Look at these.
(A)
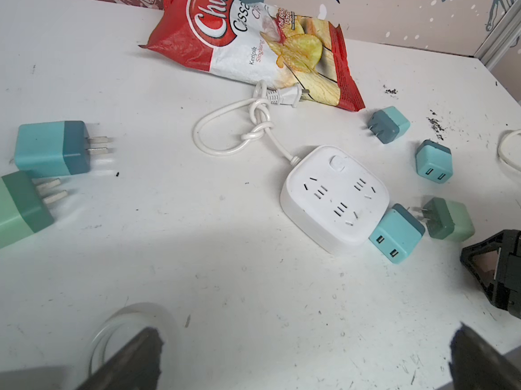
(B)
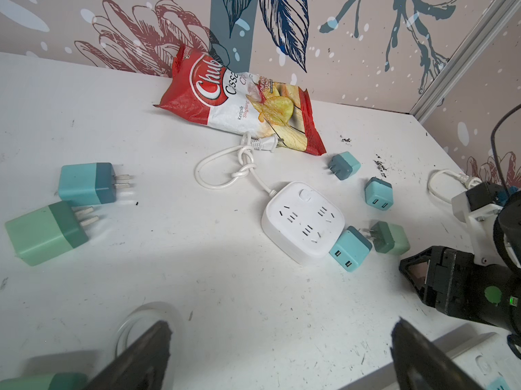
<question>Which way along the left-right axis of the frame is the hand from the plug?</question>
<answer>right</answer>
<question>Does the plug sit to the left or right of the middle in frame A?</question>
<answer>left</answer>
